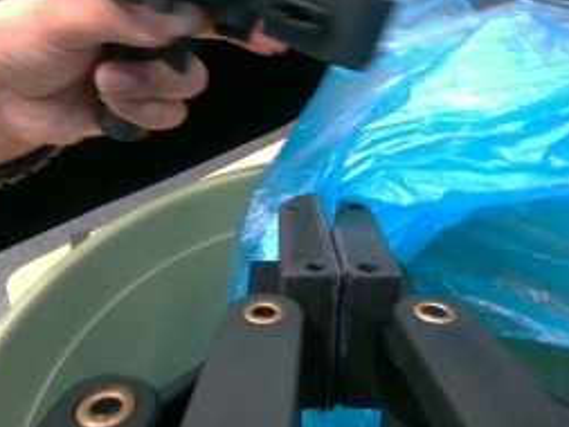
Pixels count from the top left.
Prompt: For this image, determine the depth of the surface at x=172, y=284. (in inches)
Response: 9.7

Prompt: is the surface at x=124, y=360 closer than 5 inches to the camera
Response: Nope

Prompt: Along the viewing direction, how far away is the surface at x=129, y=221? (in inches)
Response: 9.1

